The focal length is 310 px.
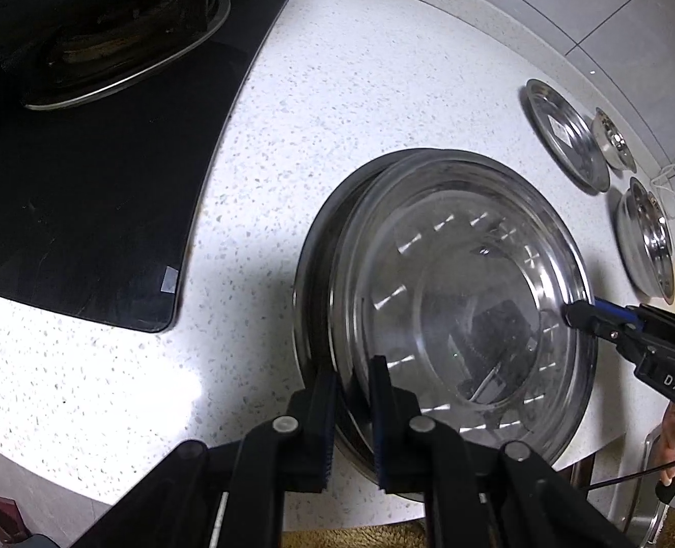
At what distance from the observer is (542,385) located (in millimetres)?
145

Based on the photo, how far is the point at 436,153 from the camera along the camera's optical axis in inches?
5.88

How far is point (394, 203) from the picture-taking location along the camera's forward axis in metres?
0.14

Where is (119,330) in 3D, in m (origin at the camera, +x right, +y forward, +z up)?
(-0.113, 0.132, -0.028)

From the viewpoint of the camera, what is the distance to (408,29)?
0.28 m

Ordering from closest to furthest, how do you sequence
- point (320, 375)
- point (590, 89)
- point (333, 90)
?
point (320, 375) → point (333, 90) → point (590, 89)

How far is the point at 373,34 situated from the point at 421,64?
5.9 centimetres

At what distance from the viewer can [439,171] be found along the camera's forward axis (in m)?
0.15

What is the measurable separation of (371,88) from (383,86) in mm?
14

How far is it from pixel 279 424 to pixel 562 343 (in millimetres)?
173

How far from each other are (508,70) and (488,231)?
1.125 feet

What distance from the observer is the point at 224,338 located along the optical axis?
148 mm

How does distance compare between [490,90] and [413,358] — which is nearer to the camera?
[413,358]

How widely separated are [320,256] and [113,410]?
0.13 meters

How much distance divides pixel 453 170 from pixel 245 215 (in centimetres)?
11.5

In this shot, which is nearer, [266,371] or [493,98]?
[266,371]

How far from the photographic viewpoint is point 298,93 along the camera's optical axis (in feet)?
0.66

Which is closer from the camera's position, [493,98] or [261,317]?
[261,317]

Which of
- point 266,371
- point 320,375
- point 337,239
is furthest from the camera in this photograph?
point 266,371

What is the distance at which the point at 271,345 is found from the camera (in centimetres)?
15.3

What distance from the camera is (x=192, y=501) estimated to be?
50mm

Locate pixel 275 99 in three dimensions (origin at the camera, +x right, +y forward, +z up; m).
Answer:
(-0.045, 0.194, 0.122)

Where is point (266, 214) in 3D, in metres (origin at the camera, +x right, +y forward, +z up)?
(-0.040, 0.171, 0.033)
